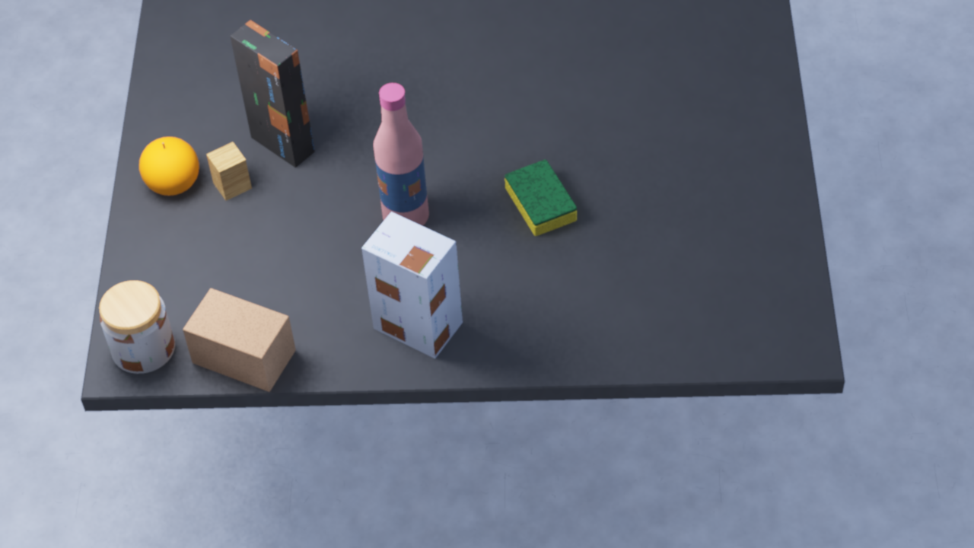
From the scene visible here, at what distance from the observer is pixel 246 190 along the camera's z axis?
245.5 centimetres

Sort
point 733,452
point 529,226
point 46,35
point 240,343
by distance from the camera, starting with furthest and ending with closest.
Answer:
1. point 46,35
2. point 733,452
3. point 529,226
4. point 240,343

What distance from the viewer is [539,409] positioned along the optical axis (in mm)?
3016

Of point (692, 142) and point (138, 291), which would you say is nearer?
point (138, 291)

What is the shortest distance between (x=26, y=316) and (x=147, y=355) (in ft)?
3.258

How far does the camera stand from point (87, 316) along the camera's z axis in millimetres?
3165

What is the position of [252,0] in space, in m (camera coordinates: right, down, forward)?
(-0.336, -0.392, 2.672)

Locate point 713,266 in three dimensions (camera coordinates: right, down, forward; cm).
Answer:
(28.5, -1.0, 235.0)

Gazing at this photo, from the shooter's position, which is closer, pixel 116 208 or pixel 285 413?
pixel 116 208

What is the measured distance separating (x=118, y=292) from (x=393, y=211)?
14.33 inches

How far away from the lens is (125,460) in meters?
2.986

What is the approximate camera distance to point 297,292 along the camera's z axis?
2.350 meters

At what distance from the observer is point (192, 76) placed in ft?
8.481

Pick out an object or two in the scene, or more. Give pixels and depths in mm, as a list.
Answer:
- block (229, 171): 2410 mm
- box (413, 284): 2177 mm

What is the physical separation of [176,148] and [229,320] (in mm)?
293

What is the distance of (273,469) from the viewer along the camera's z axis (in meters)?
2.965

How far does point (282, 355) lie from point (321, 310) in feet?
0.321

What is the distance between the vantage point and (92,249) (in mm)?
3253
